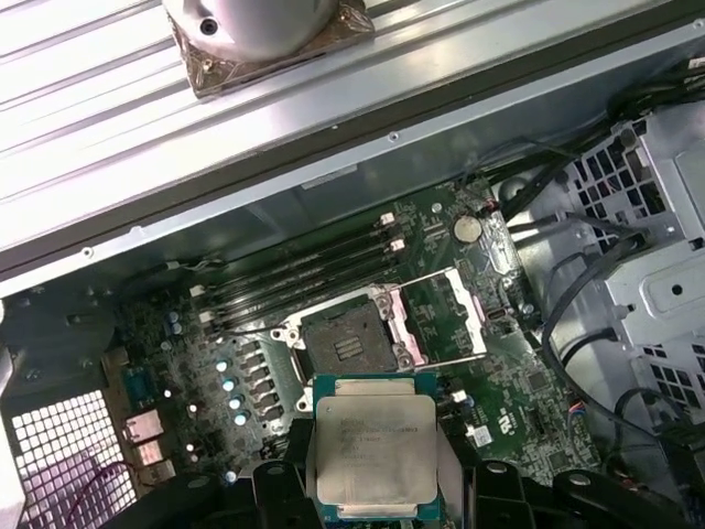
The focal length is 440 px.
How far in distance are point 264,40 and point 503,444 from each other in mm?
354

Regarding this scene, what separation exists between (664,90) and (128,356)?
1.244 ft

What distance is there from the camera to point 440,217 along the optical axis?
12.99 inches

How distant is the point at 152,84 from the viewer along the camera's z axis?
368mm

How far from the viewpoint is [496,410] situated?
0.318 m

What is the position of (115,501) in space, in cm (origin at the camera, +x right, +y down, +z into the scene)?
(-14.3, 14.2, 26.4)

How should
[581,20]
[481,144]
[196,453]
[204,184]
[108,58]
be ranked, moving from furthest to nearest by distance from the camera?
[108,58] > [581,20] > [196,453] > [481,144] > [204,184]

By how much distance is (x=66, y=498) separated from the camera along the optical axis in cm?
23.0

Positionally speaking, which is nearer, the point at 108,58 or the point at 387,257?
the point at 387,257

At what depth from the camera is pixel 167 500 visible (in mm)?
98

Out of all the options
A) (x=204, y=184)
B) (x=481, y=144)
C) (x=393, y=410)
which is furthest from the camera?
(x=481, y=144)

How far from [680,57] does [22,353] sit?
363 millimetres

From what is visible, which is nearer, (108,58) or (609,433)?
(609,433)

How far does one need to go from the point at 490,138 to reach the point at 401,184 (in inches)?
2.62

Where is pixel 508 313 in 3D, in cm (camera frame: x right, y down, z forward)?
(11.4, 3.2, 31.4)

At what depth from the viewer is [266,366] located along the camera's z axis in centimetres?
32.4

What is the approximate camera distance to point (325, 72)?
14.32 inches

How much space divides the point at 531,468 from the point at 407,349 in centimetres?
12.6

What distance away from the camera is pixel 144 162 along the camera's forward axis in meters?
0.362

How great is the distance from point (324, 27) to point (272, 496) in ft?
1.175

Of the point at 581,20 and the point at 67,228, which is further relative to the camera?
the point at 581,20

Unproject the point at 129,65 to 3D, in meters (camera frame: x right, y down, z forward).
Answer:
(-0.188, -0.174, 0.370)

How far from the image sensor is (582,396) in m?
0.308
